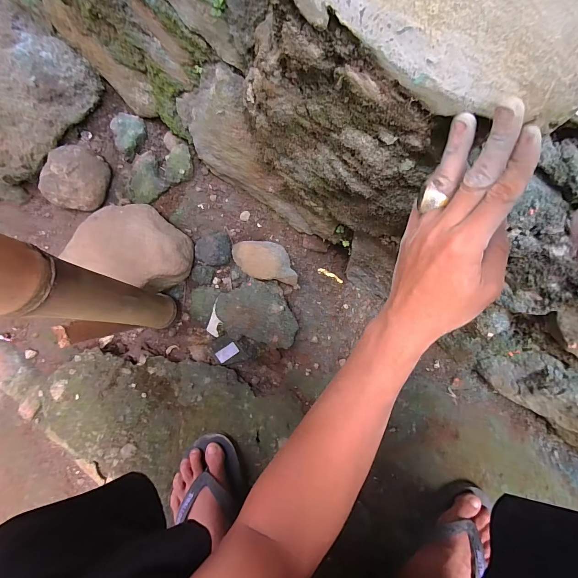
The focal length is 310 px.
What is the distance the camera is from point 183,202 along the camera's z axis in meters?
0.684

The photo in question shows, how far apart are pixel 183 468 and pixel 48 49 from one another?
2.982 ft

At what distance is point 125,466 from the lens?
1.807ft

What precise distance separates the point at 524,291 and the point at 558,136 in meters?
0.191

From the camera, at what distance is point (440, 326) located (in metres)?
0.253

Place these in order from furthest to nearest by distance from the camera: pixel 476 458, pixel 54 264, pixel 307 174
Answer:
1. pixel 476 458
2. pixel 307 174
3. pixel 54 264

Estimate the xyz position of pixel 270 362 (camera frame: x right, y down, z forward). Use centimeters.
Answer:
(-3.7, 14.7, 63.2)

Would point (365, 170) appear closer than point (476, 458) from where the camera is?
Yes

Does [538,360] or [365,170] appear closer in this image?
[365,170]

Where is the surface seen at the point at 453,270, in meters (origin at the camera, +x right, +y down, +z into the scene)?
(0.120, -0.013, 0.230)

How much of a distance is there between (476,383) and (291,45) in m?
0.616

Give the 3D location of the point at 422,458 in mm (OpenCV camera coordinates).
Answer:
(241, 306, 567)

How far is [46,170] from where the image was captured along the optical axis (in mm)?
647

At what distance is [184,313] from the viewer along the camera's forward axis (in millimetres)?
649

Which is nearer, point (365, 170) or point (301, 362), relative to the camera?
point (365, 170)

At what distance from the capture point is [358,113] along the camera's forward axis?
0.291 meters

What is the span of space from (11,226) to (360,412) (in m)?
0.866

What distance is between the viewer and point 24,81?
67.1cm

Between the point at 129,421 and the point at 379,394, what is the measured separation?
498 millimetres

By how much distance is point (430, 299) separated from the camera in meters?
0.246

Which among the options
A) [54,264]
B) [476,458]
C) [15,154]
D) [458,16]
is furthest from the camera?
[15,154]

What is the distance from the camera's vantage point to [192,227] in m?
0.663

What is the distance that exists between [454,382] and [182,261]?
560 millimetres
